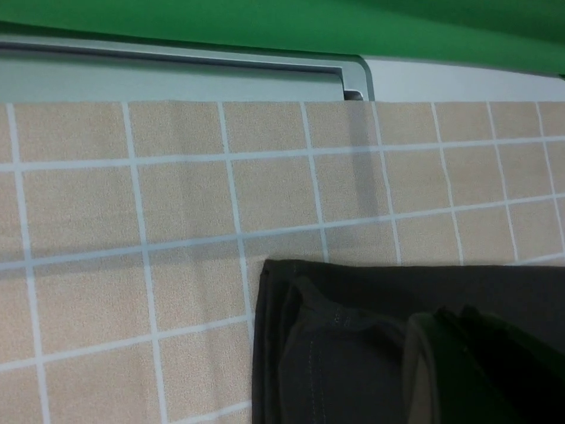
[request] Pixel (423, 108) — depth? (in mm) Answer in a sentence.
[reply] The scene depth at pixel (423, 108) is 328 millimetres.
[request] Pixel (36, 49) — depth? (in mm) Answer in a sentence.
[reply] The scene depth at pixel (36, 49) is 228 millimetres.
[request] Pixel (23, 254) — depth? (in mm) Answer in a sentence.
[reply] The scene depth at pixel (23, 254) is 212 millimetres.
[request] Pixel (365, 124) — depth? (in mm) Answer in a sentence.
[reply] The scene depth at pixel (365, 124) is 305 millimetres.
